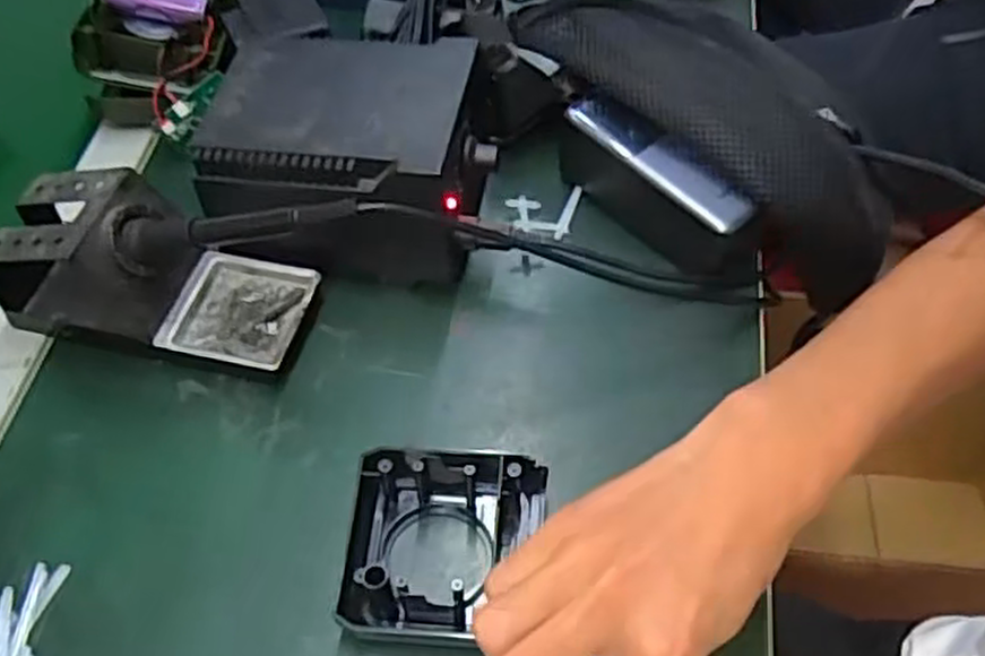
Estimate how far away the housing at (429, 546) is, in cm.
40.7
